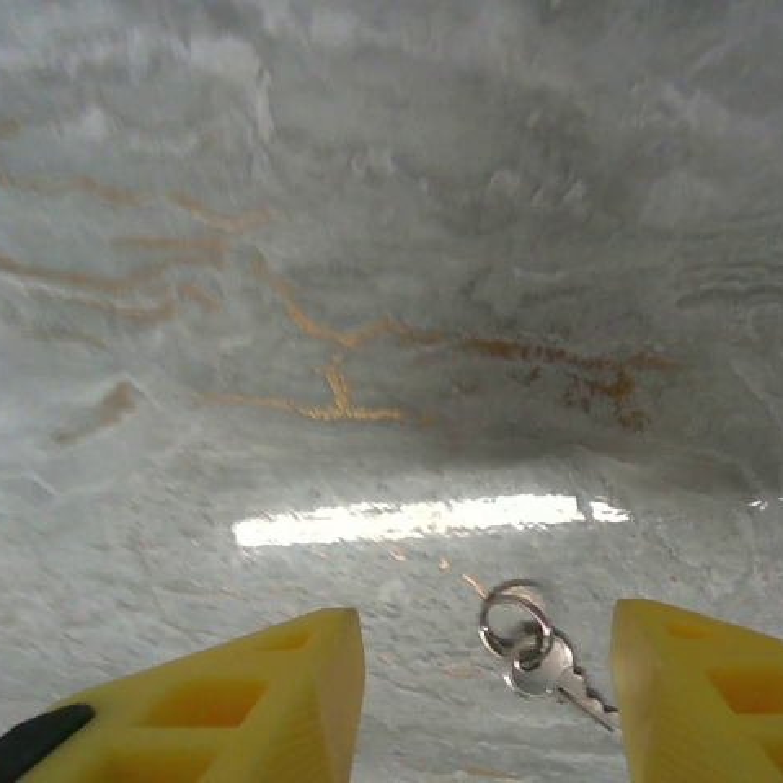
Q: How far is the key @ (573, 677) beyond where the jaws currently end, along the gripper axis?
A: That'd be 25 millimetres.
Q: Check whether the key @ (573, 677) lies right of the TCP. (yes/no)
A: yes
